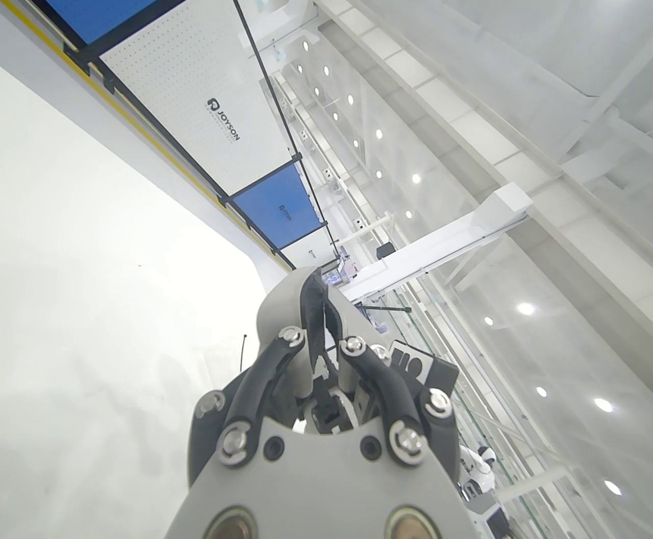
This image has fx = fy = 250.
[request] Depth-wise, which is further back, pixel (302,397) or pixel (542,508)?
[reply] Farther: pixel (542,508)
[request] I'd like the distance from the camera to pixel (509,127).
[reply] I'd say 2.64 m.
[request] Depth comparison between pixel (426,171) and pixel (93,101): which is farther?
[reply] It's pixel (426,171).
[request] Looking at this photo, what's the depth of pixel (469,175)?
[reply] Estimated at 3.28 m.
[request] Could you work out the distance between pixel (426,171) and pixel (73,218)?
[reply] It's about 4.54 m.
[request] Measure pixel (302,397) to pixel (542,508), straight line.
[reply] About 6.38 m, straight-line.
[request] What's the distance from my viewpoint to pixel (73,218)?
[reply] 0.25 m, roughly.
